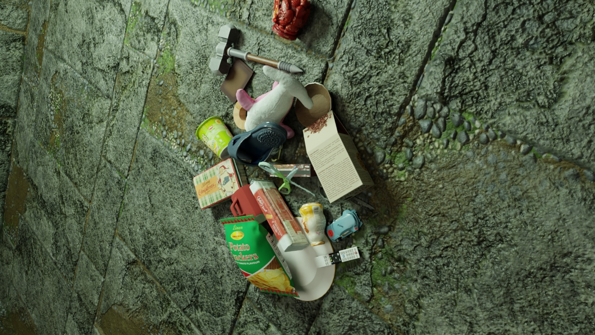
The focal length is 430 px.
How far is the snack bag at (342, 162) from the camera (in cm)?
103.6
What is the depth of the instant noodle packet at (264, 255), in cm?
117.1
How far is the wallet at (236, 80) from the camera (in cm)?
129.2
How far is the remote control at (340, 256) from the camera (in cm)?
107.4
